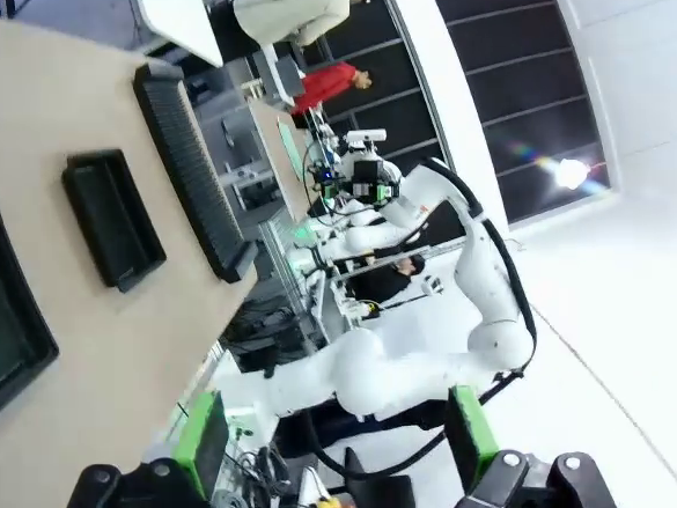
> Report the depth value at the point at (664, 421). Use feet.
6.3 feet.
> Between the point at (671, 95) and the point at (586, 63), how far is it? Use feet.
4.6 feet.
> What is the true 3D distance from the point at (649, 475) to the point at (660, 70)? Use feet.
12.6 feet.
> Measured from the camera, is the point at (586, 63) farther than the point at (671, 95)? (yes/no)
Yes.
> Which of the point at (52, 453) and the point at (660, 70) is at the greater distance from the camera?
The point at (660, 70).
> What is the distance between the point at (664, 421) and the point at (52, 453), measured point to point? Use feet.
9.9 feet.
